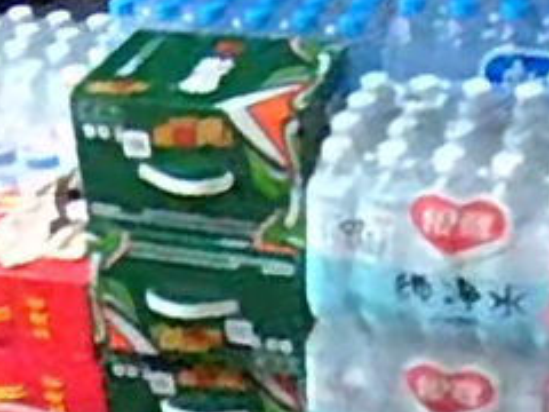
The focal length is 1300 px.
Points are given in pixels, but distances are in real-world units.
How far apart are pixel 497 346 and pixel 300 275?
228 millimetres

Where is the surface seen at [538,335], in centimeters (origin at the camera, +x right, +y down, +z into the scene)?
(27.5, 13.4, 136.2)

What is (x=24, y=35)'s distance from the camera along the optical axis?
71.11 inches

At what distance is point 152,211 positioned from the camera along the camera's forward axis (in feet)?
4.881

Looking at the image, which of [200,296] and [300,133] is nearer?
[300,133]

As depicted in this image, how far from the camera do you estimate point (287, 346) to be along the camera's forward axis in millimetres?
1520

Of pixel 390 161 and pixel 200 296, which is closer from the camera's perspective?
pixel 390 161

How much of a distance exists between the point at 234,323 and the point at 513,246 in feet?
1.223

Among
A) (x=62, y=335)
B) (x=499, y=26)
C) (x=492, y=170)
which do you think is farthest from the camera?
(x=62, y=335)

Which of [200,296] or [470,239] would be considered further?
[200,296]

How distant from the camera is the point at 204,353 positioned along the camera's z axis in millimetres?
1568

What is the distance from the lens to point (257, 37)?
157.4 cm

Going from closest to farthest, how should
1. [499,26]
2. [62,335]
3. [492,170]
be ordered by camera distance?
[492,170] → [499,26] → [62,335]

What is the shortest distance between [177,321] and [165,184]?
189 millimetres

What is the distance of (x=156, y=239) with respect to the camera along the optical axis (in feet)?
4.936

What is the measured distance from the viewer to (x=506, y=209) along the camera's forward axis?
1302mm

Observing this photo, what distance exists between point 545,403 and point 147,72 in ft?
1.865

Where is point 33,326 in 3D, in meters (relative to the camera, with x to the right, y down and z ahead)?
(-0.300, 0.149, 1.618)

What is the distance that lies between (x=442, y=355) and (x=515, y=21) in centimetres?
38.7

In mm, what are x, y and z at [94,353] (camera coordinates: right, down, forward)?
(-224, 184, 1625)

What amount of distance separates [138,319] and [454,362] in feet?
1.260

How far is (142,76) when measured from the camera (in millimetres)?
1450

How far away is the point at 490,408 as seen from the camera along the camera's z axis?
1.430 metres
